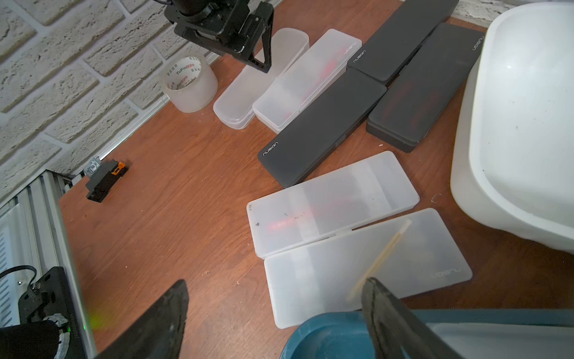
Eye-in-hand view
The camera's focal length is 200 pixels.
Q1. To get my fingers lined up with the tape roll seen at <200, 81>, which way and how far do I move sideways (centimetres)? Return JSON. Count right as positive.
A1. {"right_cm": -14.2}

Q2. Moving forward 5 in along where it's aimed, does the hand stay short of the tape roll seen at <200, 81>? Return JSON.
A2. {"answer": true}

